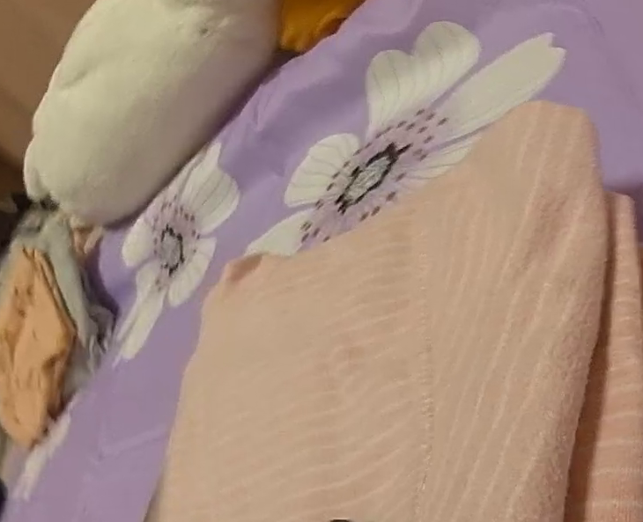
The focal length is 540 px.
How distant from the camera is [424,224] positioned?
158mm

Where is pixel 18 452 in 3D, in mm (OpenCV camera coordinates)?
(-539, 279, 795)

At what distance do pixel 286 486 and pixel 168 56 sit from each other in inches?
16.01

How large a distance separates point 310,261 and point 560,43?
0.187 metres

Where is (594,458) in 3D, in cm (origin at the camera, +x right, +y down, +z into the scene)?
(4.6, 3.2, 7.9)

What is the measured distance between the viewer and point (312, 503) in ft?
0.406

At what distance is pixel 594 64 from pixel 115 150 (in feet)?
1.426

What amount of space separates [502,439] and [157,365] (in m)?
0.351

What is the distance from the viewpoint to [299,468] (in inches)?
5.33

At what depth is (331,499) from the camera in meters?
0.120

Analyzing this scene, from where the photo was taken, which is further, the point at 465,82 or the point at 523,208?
the point at 465,82

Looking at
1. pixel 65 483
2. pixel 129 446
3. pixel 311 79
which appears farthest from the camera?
pixel 65 483

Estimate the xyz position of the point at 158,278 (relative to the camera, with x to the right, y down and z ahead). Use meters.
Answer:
(-0.174, 0.012, 0.569)

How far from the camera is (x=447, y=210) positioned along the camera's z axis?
15.2cm

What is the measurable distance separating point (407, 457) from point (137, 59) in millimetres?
446

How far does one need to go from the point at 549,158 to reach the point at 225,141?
1.260ft

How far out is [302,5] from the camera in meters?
0.415

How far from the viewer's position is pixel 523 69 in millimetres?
267

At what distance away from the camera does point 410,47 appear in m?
0.354

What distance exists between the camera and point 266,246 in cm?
36.4

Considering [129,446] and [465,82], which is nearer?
[465,82]

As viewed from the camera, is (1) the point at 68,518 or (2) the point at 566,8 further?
(1) the point at 68,518

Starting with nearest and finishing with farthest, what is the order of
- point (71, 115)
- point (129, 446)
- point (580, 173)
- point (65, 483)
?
point (580, 173) < point (129, 446) < point (65, 483) < point (71, 115)
